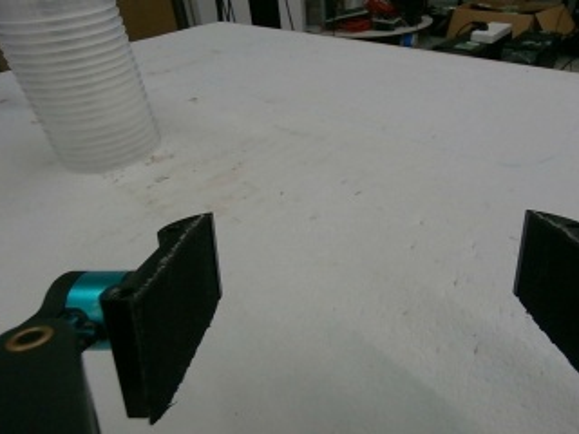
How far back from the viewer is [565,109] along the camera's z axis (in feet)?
0.93

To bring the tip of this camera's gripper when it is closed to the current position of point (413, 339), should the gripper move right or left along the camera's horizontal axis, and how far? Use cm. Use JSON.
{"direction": "right", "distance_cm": 2.7}

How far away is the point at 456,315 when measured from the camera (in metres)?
0.15

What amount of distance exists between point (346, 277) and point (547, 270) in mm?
97

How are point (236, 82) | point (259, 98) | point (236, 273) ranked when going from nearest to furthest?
1. point (236, 273)
2. point (259, 98)
3. point (236, 82)

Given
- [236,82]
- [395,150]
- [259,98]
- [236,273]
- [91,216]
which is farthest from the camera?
[236,82]

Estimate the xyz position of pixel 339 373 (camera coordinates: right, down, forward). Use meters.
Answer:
(0.018, 0.055, 0.137)

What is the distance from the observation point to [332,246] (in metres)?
0.19

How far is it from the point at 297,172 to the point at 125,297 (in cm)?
18.9

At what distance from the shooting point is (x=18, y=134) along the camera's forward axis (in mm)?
345

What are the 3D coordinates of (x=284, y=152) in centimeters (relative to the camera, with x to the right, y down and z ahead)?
(-0.2, -4.4, 27.1)

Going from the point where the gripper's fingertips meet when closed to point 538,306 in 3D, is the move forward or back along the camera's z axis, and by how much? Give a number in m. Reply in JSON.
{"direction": "back", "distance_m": 0.025}

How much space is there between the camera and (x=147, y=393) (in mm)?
69

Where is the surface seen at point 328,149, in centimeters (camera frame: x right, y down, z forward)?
(2.7, -4.6, 26.8)

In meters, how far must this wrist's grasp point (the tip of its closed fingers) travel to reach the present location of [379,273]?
0.07

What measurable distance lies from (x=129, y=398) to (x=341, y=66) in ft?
1.33

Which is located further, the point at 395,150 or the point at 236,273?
the point at 395,150

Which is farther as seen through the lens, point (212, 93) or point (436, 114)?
point (212, 93)

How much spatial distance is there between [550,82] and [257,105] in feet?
0.86

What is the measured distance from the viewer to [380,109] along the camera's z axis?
314 mm

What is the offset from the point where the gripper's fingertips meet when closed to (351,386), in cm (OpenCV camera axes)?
(0.2, 5.1, 2.1)

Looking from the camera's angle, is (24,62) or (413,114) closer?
(24,62)

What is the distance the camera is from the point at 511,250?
172mm

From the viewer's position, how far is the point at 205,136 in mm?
306

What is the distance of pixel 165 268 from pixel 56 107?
8.84 inches

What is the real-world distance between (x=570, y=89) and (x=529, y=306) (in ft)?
1.04

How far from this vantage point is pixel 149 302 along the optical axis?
0.229ft
